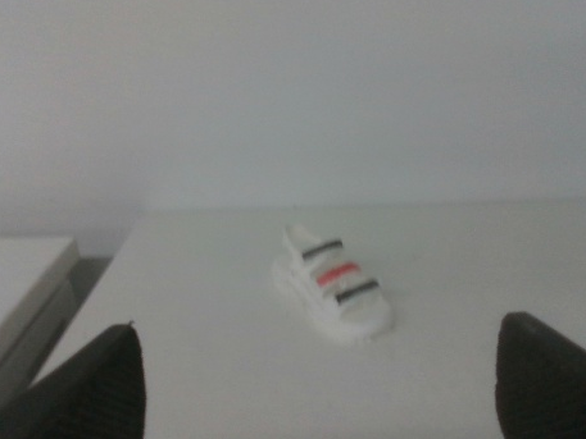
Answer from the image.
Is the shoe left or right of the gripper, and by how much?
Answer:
2.0 cm right
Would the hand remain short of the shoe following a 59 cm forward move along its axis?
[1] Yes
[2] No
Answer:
[2]
